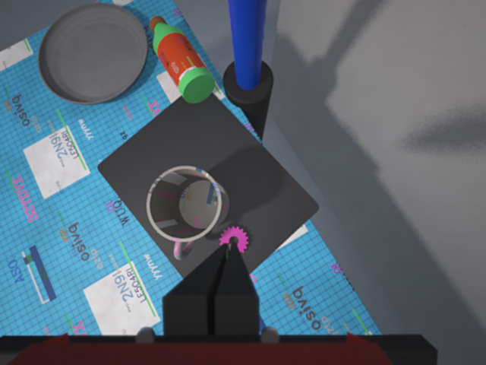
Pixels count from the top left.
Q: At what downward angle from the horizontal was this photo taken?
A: 82°.
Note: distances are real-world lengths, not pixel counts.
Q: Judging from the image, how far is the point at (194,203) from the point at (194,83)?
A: 19.4 cm.
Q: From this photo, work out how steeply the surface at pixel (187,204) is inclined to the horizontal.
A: 0°.
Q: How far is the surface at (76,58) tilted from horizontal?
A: 0°.
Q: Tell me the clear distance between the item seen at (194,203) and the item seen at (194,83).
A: 13.3 cm.
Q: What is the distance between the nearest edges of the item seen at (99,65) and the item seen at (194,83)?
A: 1.7 cm.
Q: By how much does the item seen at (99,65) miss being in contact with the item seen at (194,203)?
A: 20.1 cm.
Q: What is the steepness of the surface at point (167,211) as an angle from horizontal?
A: 90°.
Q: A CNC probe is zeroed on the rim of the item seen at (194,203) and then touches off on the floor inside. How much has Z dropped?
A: 9.5 cm.
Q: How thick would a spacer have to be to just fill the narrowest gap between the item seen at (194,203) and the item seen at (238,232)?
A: 1.2 cm.
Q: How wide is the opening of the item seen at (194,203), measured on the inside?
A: 8.3 cm.
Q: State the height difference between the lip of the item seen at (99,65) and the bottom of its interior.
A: 1.7 cm.
